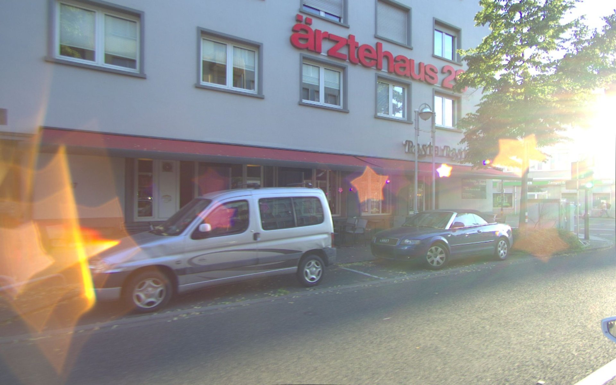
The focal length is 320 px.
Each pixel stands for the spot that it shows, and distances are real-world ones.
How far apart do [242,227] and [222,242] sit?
0.38 m

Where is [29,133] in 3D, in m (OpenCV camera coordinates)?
(-6.22, -1.31, 7.01)

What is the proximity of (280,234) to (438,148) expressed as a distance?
11309 millimetres

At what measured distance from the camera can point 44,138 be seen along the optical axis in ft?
20.3

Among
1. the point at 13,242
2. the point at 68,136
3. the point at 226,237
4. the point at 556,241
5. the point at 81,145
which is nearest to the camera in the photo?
the point at 226,237

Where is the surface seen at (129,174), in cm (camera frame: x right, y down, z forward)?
(-473, -51, 827)

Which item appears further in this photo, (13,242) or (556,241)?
(556,241)

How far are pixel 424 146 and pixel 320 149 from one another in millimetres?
5539

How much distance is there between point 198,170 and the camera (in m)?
9.10

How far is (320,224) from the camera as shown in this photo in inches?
232

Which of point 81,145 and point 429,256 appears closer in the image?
point 81,145

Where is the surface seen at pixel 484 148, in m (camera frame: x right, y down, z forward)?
(6.62, -1.68, 12.00)

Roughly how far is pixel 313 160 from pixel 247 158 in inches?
74.6

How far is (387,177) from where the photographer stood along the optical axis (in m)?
13.2

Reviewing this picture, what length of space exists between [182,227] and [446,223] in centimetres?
612

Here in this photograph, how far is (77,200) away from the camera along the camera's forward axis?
304 inches

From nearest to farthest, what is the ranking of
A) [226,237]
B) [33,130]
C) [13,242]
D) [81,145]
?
1. [226,237]
2. [13,242]
3. [81,145]
4. [33,130]

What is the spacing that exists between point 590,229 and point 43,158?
23.2m

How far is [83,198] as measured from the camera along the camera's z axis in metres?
7.77

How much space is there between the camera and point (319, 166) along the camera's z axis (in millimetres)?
8923

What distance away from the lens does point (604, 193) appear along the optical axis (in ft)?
107

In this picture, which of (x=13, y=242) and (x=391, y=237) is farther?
(x=391, y=237)

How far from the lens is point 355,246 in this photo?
985 cm
